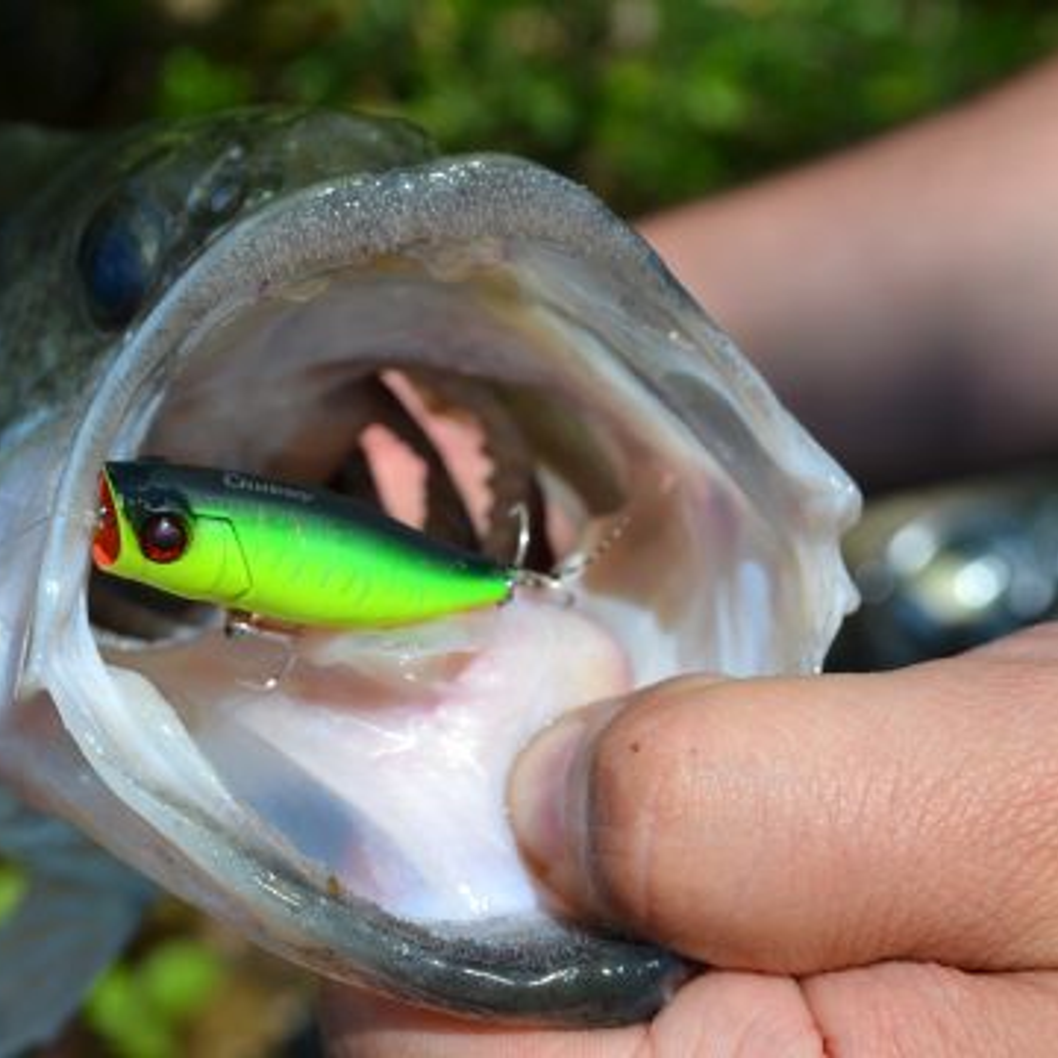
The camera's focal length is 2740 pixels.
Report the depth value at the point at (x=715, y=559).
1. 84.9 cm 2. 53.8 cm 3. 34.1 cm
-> 3
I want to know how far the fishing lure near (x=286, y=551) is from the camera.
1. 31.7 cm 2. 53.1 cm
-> 1
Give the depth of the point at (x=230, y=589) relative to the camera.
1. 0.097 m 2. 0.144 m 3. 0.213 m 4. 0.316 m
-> 4
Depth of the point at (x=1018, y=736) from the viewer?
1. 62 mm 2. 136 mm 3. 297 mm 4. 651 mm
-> 3
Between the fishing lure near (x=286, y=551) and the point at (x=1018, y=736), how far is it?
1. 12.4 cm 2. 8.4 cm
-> 2
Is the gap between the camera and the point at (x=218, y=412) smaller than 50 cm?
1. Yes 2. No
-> 1
